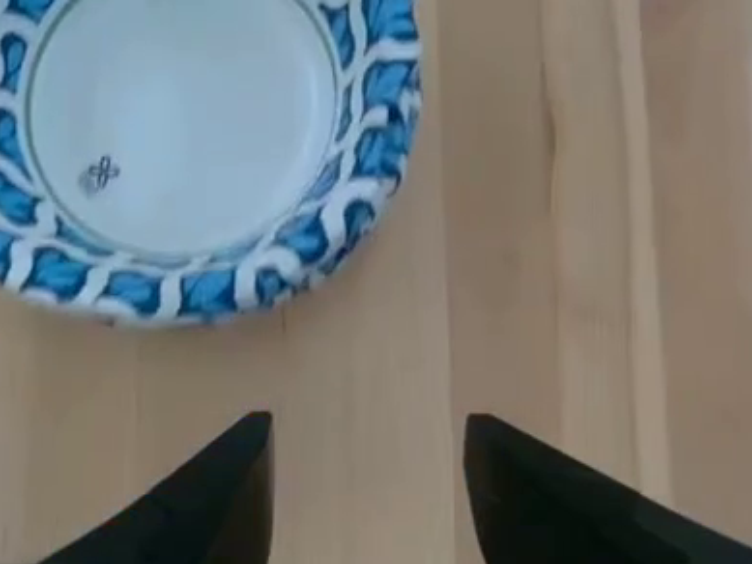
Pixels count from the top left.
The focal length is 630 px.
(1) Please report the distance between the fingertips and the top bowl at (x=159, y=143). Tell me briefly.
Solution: Around 21.7 cm, I'd say.
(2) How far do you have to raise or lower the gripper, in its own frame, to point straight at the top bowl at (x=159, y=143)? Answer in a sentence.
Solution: Move 4.3 cm up.
